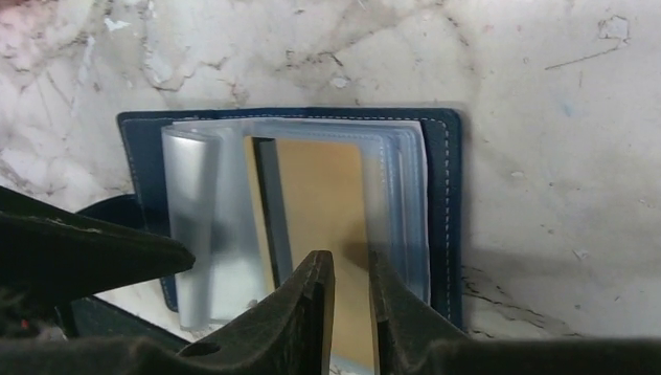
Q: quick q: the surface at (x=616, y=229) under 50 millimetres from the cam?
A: no
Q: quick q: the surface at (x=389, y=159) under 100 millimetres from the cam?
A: no
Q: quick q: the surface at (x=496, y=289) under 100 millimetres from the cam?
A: no
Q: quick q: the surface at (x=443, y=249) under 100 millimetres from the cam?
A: no
